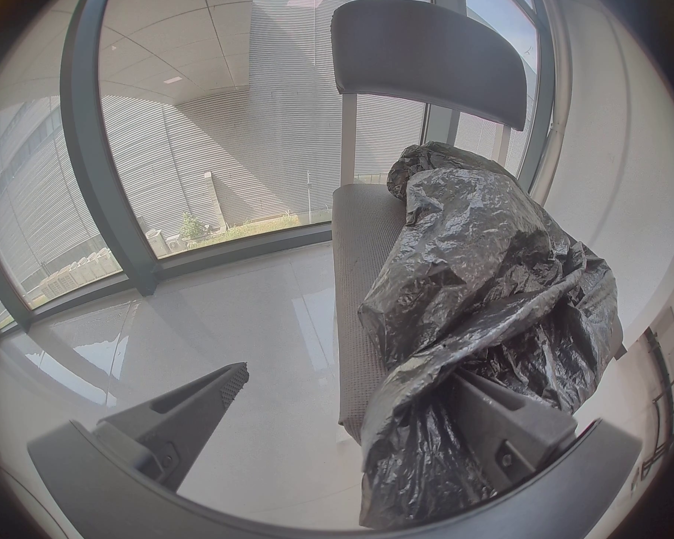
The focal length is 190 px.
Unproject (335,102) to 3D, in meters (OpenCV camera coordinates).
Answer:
(0.000, -0.699, 0.649)

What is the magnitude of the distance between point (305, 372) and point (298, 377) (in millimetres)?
24

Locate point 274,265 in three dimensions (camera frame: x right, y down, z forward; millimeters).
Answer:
(-275, -20, 820)

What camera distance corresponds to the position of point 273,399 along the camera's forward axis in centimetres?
42.6

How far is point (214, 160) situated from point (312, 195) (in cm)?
45.6

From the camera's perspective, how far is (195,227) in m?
0.723

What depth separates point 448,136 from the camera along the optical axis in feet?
2.398

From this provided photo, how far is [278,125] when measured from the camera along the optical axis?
2.073ft

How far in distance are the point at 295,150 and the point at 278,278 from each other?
0.547m

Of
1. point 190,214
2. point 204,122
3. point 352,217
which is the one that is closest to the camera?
point 352,217

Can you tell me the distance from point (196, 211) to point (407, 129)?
1083 mm

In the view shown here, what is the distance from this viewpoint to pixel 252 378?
1.508ft

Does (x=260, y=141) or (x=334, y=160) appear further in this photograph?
(x=334, y=160)

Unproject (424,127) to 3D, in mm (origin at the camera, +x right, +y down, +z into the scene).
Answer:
(474, -756, 828)

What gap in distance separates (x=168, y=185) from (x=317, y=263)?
2.360ft

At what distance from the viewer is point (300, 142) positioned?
70.6 cm

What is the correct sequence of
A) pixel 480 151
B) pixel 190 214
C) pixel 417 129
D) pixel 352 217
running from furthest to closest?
1. pixel 480 151
2. pixel 417 129
3. pixel 190 214
4. pixel 352 217

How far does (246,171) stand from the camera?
2.267 ft

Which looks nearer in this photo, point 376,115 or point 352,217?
point 352,217

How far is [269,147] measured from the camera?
67.3 centimetres

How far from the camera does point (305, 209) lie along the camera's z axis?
898mm

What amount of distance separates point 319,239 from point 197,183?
0.602m

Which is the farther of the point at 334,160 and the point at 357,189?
the point at 334,160
